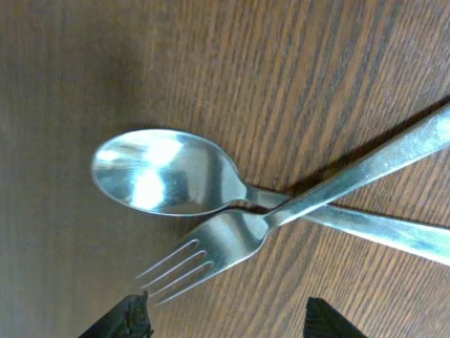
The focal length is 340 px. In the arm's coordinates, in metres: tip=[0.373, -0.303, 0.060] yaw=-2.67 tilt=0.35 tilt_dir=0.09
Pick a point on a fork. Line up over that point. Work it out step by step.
Fork: pixel (227, 239)
Spot straight below the gripper: (272, 220)
Gap right in the image ≈ -0.021 m
Gap up in the image ≈ -0.013 m
Image right, in the arm's axes = (cos(yaw), sin(yaw)) = (cos(-2.67), sin(-2.67)) = (-0.891, -0.454)
Image up, in the arm's axes = (-sin(yaw), cos(yaw)) = (0.454, -0.891)
Move = gap right × image right + gap up × image up = -0.021 × (-0.891, -0.454) + (-0.013) × (0.454, -0.891) = (0.013, 0.021) m
Target = tip + move = (0.373, -0.303) + (0.013, 0.021) = (0.386, -0.282) m
Length of the move = √(0.013² + 0.021²) = 0.025 m
Lined up to begin with (within 0.02 m)? 0.025 ≥ 0.02, so no
